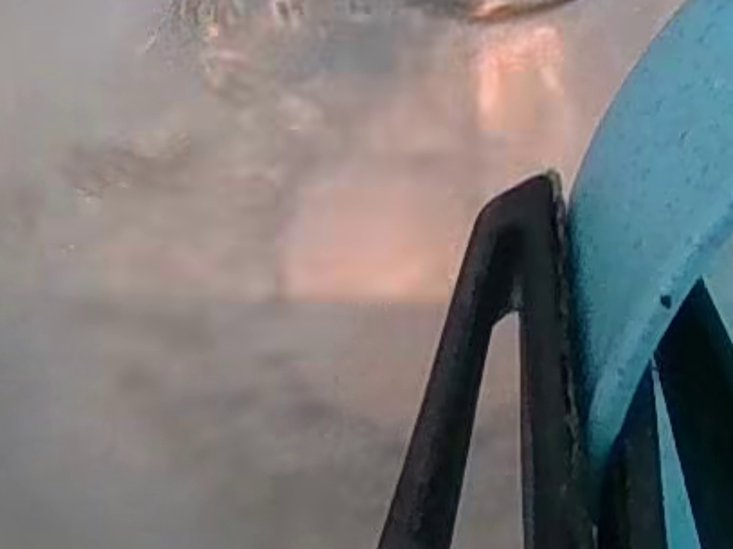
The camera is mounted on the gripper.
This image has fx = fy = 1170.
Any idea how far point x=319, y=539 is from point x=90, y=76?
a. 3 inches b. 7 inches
b

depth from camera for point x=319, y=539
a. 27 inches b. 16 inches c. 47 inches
b

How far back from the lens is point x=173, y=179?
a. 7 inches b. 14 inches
b

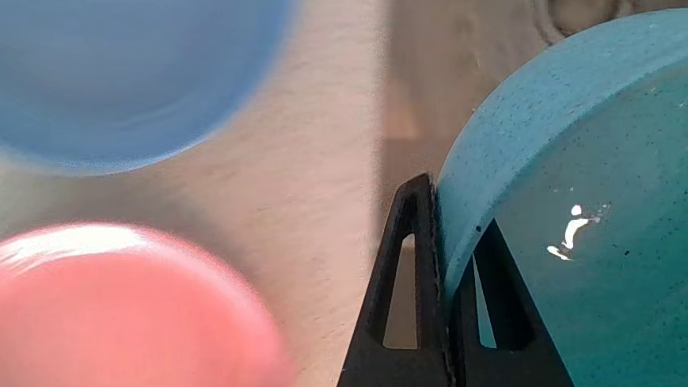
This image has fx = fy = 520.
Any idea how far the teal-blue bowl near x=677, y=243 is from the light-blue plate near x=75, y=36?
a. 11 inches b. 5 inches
a

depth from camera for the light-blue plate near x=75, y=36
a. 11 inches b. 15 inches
a

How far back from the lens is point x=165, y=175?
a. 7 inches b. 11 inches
b

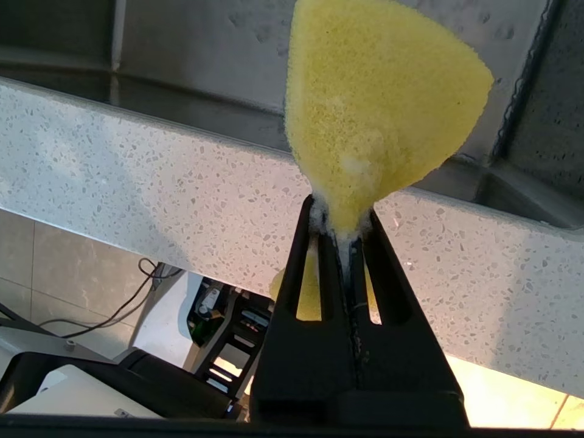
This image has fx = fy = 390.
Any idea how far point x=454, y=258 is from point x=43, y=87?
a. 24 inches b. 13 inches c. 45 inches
b

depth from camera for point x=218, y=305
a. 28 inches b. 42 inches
b

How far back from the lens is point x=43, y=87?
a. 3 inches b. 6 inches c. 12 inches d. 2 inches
c

